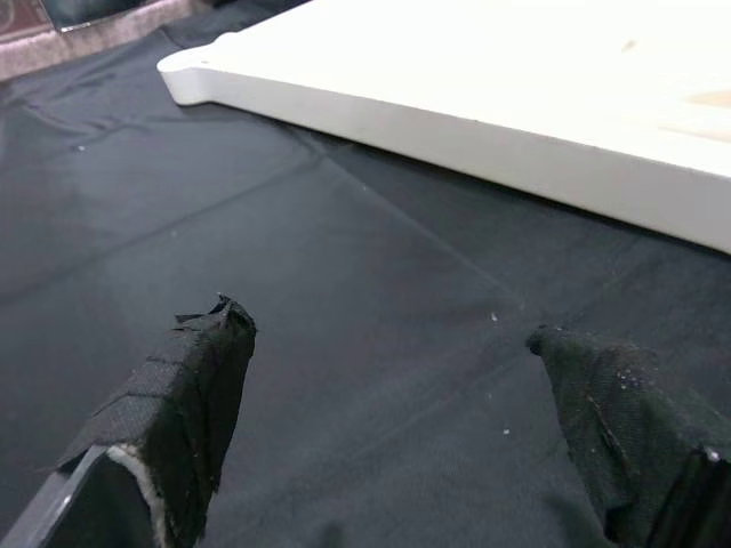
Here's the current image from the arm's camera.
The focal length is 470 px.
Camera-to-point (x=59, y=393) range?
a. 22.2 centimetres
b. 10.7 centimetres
a. 22.2 centimetres
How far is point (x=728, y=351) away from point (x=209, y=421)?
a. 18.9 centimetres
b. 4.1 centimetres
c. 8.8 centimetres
a. 18.9 centimetres
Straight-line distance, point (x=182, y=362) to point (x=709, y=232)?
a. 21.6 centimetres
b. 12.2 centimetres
a. 21.6 centimetres
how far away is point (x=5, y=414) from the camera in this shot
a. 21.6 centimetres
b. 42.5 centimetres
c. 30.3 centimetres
a. 21.6 centimetres
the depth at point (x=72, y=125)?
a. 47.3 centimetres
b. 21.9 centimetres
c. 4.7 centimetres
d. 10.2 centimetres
a. 47.3 centimetres
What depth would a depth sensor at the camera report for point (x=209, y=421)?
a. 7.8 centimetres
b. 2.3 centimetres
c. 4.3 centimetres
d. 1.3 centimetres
a. 7.8 centimetres
